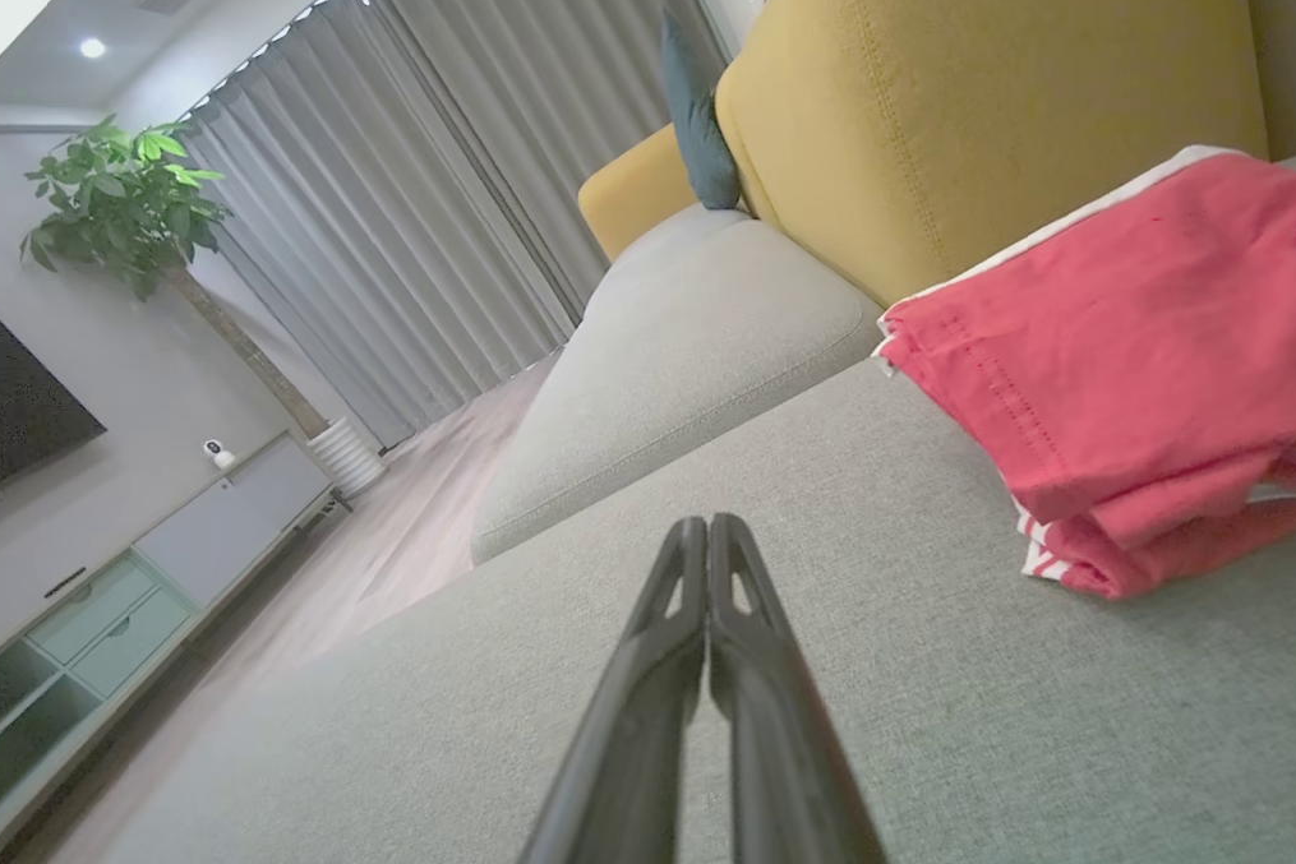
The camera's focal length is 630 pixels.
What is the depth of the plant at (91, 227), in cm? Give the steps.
True size: about 80.2 cm
Edges: (39, 264), (189, 161)
Size in the image = sqrt((189 - 39)^2 + (264 - 161)^2) = 182 px
Depth = focal length * true size / size in the image = 630 * 80.2 / 182 = 277.6 cm
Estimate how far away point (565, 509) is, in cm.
69.1
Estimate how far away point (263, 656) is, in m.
1.967
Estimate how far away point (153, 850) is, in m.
0.417
